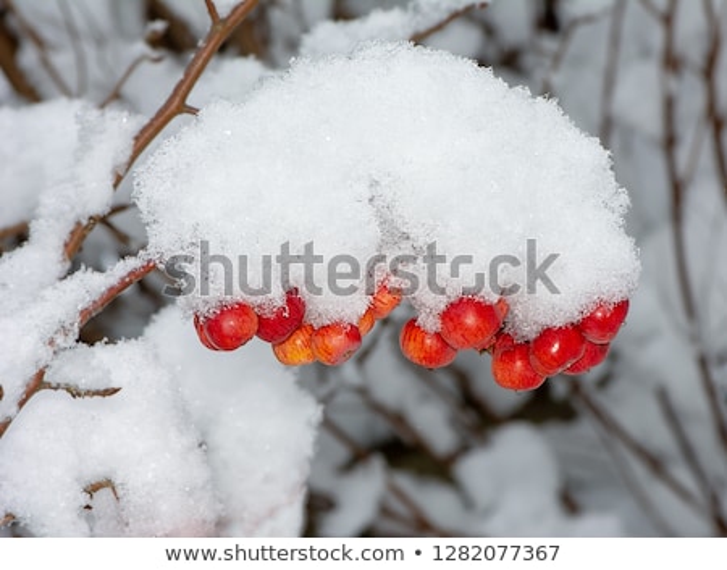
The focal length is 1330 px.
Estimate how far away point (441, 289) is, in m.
0.26
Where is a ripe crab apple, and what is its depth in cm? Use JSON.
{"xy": [469, 322], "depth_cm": 25.1}
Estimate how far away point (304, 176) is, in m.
0.25
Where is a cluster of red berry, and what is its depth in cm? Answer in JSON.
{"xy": [420, 341], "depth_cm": 26.7}
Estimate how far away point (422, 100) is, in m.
0.25
